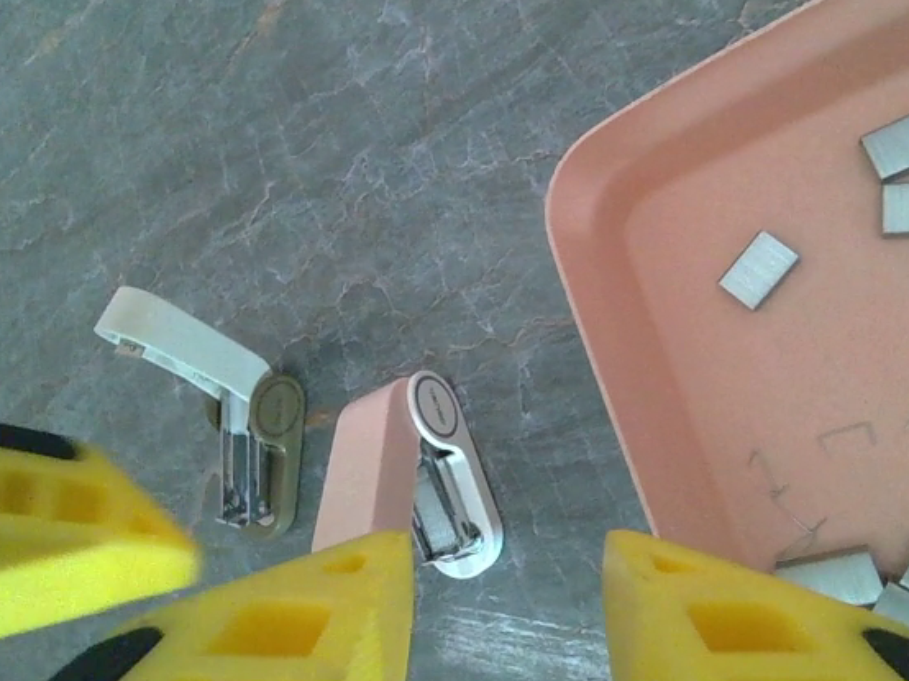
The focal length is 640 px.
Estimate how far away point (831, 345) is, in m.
0.165
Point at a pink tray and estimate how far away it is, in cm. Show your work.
Location: (849, 414)
Edges: (785, 17), (785, 555)
Span in pixels = 555 - 17 = 538 px
True span ≈ 13.1 cm
Distance = focal length · true span / span in pixels = 640 · 13.1 / 538 = 15.6 cm
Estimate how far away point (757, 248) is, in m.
0.169
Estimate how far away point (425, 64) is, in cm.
22.9
